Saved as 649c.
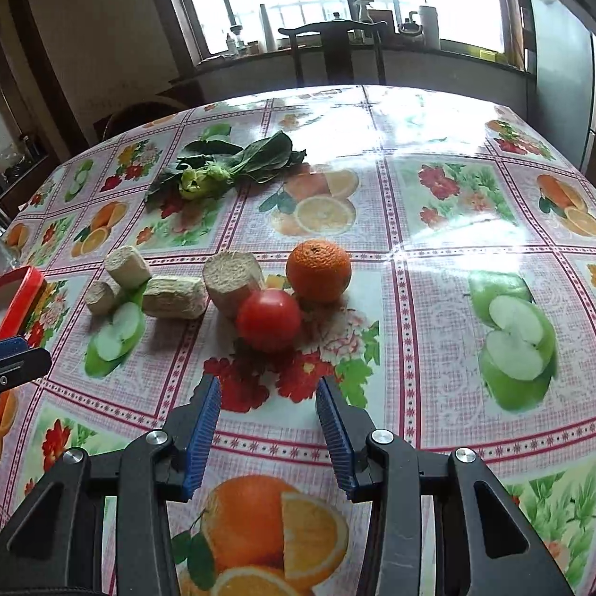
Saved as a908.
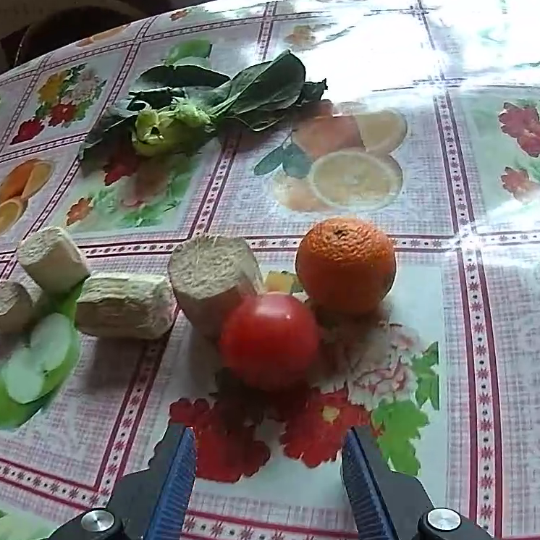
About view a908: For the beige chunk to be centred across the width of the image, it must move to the right.
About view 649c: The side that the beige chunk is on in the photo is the left.
